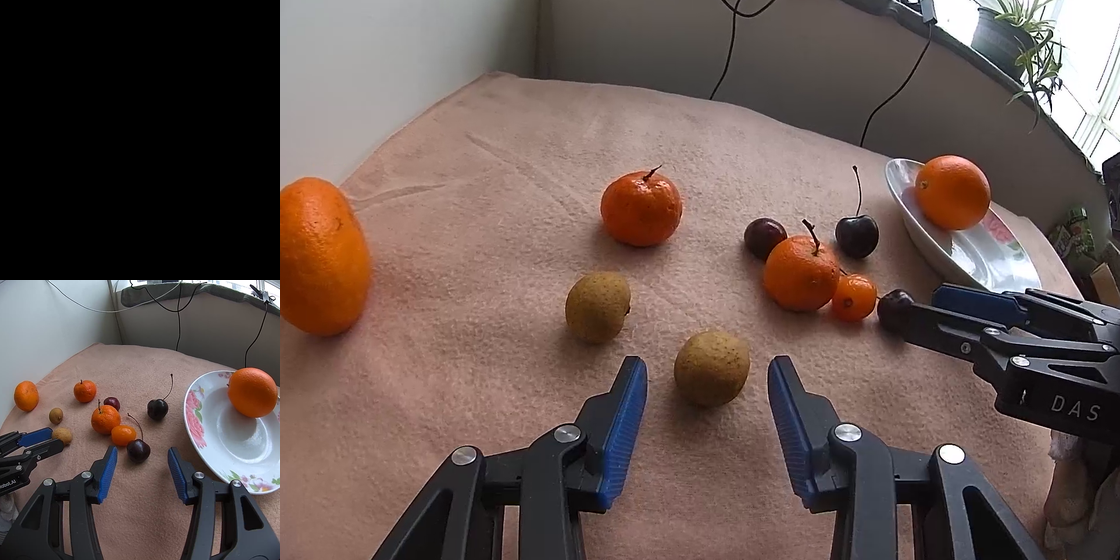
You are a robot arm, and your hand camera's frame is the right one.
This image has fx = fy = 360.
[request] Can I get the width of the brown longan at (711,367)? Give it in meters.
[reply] ~0.026 m.
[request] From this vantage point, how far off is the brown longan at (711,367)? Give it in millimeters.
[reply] ~118 mm.
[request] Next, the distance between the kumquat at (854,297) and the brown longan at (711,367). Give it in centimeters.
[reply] ~8.9 cm.
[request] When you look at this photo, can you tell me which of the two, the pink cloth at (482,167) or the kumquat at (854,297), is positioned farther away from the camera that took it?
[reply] The pink cloth.
